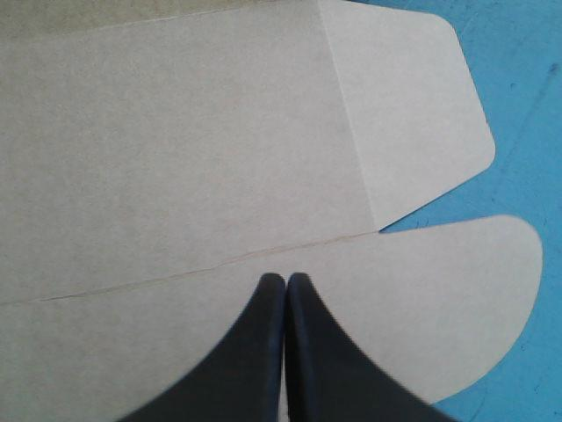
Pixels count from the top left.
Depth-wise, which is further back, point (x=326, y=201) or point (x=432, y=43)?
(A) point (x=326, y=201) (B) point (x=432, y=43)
(B) point (x=432, y=43)

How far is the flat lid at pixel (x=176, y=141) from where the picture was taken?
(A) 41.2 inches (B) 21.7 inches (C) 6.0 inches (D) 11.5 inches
(D) 11.5 inches

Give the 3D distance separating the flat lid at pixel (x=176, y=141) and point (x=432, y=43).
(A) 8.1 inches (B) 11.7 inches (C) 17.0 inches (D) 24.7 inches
(A) 8.1 inches

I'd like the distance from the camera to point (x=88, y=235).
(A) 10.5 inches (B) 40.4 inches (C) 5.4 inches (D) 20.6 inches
(A) 10.5 inches

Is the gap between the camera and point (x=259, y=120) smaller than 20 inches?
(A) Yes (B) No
(A) Yes

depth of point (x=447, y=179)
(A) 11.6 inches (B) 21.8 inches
(A) 11.6 inches

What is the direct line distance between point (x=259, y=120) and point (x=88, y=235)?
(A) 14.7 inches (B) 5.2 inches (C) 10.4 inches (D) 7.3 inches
(B) 5.2 inches

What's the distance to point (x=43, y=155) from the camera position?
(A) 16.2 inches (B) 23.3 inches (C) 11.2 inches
(C) 11.2 inches

